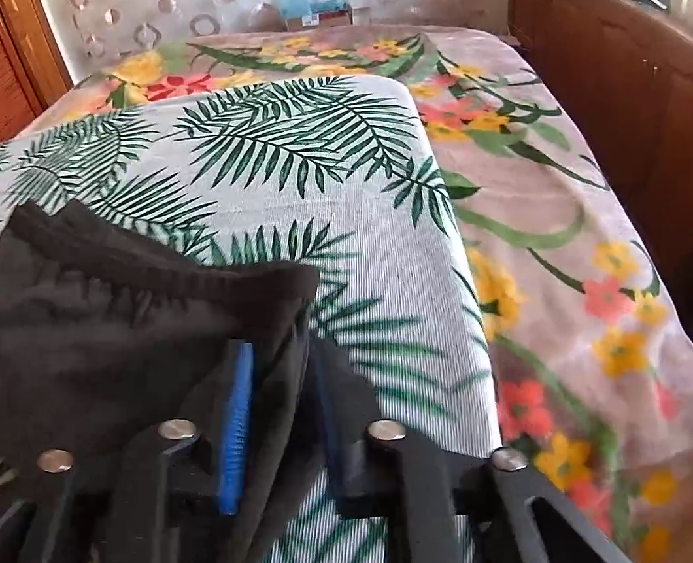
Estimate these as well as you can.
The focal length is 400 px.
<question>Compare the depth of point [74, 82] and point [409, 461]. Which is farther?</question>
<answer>Point [74, 82] lies farther out.</answer>
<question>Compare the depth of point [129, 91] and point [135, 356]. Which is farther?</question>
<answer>Point [129, 91] lies farther out.</answer>
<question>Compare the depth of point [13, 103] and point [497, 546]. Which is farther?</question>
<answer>Point [13, 103] lies farther out.</answer>
